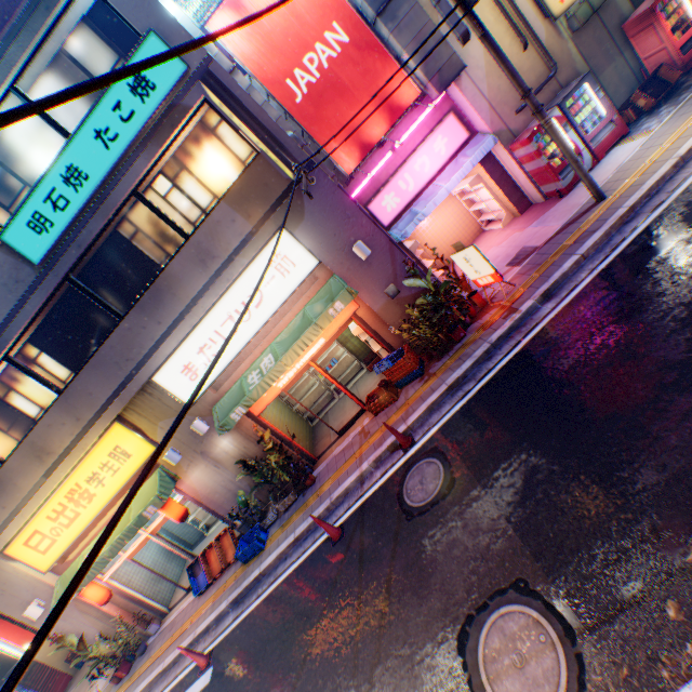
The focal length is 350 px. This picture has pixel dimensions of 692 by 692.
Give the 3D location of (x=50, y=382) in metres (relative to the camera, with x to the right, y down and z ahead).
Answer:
(-7.87, 0.96, 9.20)

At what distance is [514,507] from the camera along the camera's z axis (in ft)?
16.9

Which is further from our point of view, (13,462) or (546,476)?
(13,462)

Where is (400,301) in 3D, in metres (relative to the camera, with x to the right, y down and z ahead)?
(1.50, -1.23, 9.49)

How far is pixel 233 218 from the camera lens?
850 cm

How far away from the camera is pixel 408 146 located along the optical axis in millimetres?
10656

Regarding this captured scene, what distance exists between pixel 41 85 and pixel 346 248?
784 cm

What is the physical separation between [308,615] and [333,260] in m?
7.93

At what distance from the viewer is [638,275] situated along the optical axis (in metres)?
6.34

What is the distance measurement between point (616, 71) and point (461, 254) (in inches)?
312

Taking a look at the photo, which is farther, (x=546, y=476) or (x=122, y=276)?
(x=122, y=276)

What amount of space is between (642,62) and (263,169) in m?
11.6

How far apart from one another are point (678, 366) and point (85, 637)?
17.3m

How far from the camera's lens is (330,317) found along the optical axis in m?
8.66

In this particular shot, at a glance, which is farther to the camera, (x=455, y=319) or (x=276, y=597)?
(x=455, y=319)

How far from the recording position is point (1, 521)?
9938 millimetres

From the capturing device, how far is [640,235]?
7.00m

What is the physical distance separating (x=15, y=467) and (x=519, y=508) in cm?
1255

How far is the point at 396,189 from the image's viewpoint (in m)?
10.8

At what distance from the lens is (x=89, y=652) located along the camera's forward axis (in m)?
10.8

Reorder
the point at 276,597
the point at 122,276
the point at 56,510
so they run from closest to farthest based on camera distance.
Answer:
1. the point at 276,597
2. the point at 122,276
3. the point at 56,510

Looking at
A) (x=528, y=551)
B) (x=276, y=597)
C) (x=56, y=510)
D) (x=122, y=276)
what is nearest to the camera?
(x=528, y=551)

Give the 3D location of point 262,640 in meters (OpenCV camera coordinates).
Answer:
(-1.81, 6.37, 7.48)
